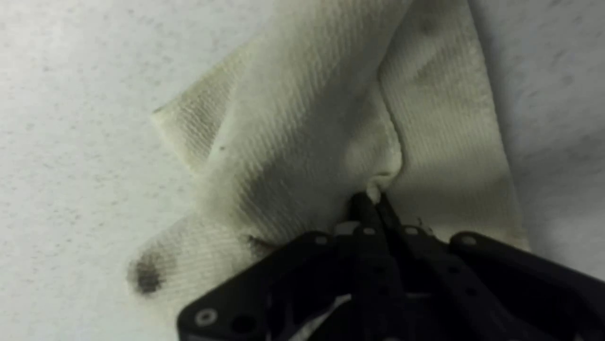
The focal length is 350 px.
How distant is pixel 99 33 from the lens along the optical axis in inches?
5.81

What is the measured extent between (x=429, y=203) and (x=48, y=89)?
0.187 m

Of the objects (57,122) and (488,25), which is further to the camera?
(57,122)

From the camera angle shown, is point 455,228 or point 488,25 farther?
point 455,228

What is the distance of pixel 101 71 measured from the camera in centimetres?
15.6

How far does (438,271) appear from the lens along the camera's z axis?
0.097 m

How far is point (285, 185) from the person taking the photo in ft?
0.451

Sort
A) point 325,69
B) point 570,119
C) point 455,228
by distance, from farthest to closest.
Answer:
1. point 455,228
2. point 570,119
3. point 325,69

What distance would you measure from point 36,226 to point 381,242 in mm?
205

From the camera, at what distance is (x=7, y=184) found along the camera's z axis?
193 millimetres

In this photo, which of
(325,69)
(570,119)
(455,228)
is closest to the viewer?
(325,69)

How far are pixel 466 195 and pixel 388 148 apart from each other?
4.5 cm

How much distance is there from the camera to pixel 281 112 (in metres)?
0.129

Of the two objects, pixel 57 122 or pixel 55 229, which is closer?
pixel 57 122

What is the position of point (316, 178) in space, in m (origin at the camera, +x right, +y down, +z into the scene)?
(0.005, 0.003, 0.145)

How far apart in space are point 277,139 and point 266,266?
0.048m

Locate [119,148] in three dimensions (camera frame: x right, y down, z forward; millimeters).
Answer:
(-93, -11, 175)

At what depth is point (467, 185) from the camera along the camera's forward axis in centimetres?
16.0

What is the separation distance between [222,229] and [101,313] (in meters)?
0.164

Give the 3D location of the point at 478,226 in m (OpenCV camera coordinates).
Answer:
(0.085, 0.027, 0.169)

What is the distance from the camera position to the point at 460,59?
0.139 meters

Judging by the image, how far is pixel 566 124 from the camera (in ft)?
0.489

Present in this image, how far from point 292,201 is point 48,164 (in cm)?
13.8
